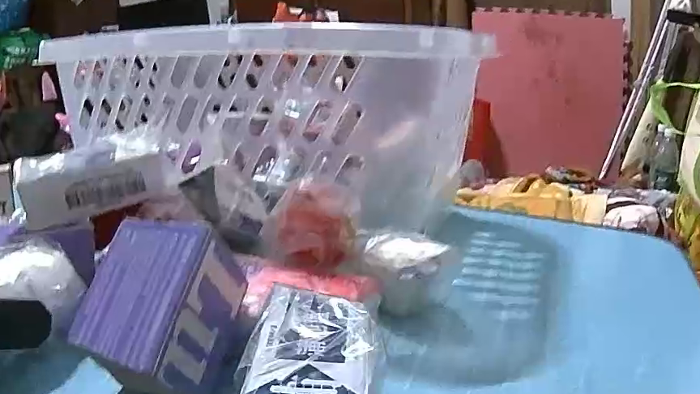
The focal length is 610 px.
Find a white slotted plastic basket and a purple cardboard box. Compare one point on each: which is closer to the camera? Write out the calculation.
White slotted plastic basket: at (362, 105), depth ≈ 28.9 cm
Purple cardboard box: at (155, 318), depth ≈ 18.7 cm
Comparison: 18.7 < 28.9
Closer: purple cardboard box
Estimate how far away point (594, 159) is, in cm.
252.5
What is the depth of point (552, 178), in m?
1.63
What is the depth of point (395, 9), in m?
2.29
